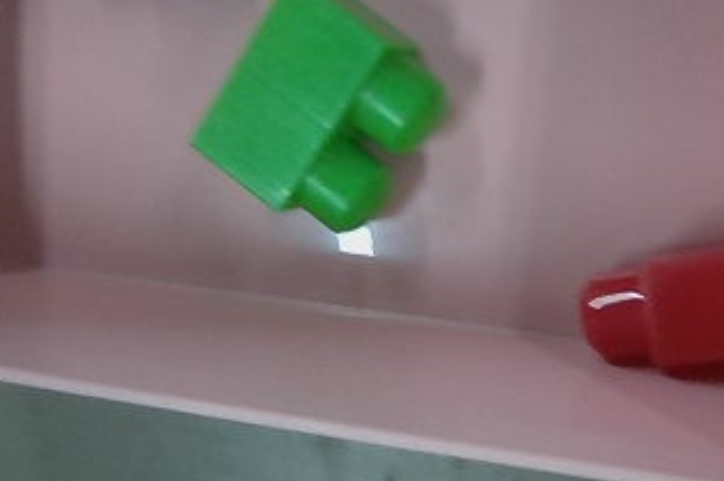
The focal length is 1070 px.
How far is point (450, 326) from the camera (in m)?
0.369
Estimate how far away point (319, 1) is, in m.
0.326
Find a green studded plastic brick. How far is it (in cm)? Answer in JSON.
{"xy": [328, 81], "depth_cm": 32.9}
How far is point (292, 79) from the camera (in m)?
0.331
